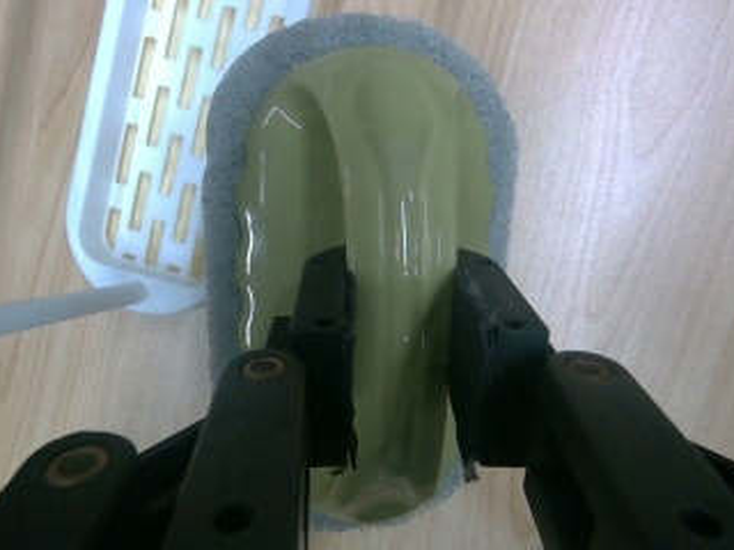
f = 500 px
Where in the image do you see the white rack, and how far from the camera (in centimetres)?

x=145, y=138, 18 cm

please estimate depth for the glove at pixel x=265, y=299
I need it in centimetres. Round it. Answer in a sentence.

There isn't a glove in this view.

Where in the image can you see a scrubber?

x=370, y=184

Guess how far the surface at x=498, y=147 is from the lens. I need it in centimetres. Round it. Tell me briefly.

About 13 cm from the camera.

